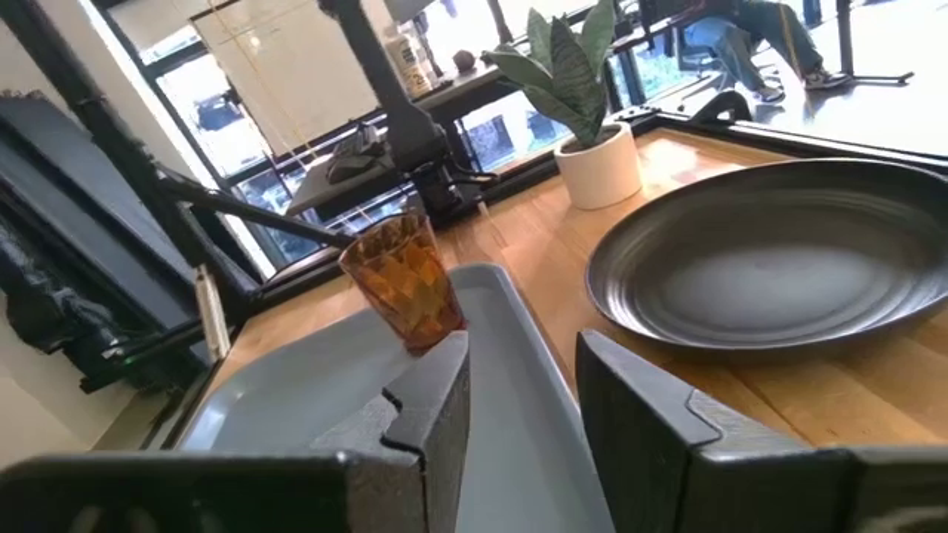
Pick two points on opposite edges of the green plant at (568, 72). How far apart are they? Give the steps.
Physical size ≈ 12.1 cm
Edges: (533, 106), (612, 30)
Apparent size = √((612 - 533)² + (106 - 30)²) = 110 px
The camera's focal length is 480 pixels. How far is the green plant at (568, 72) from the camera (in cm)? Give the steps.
Depth = focal length · physical size / apparent size = 480 · 12.1 / 110 = 52.8 cm
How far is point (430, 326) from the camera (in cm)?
44.8
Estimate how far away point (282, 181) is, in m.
2.971
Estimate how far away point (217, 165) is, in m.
3.294
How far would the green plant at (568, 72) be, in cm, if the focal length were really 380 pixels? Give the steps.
Depth = focal length · physical size / apparent size = 380 · 12.1 / 110 = 41.8 cm
